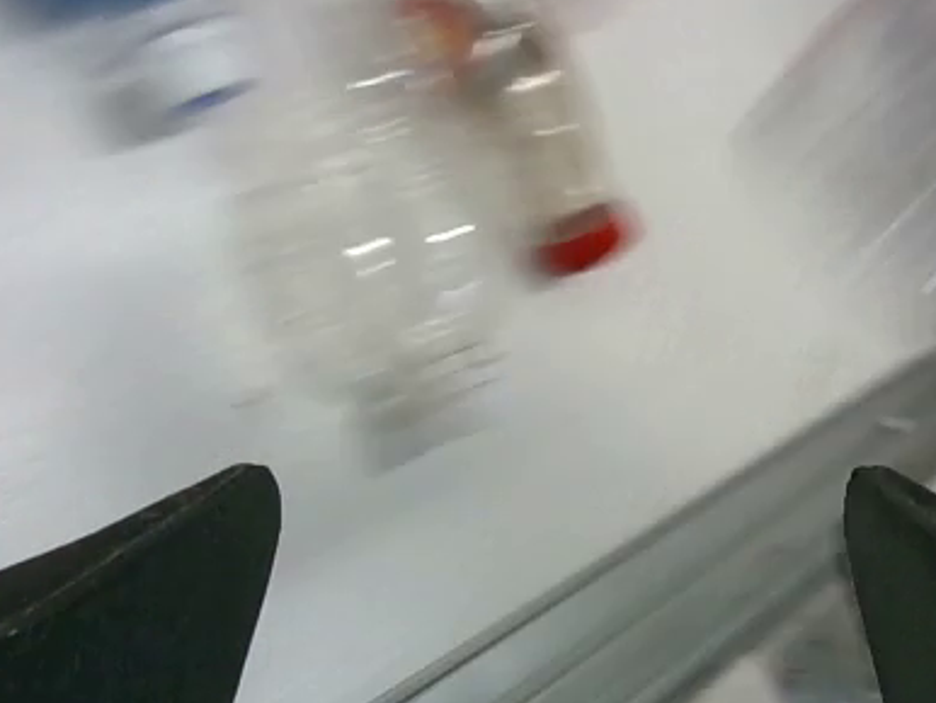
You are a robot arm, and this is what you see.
which direction should the gripper slide sideways so it gets farther from the white cap at <187, 71>? Right
the spot where the red cap at <585, 236> is: what camera-relative move (left/right, up/down, forward/back) gets the white cap at <187, 71> there? (Unit: metres) Right: 0.14 meters, down: 0.05 meters, forward: 0.08 meters
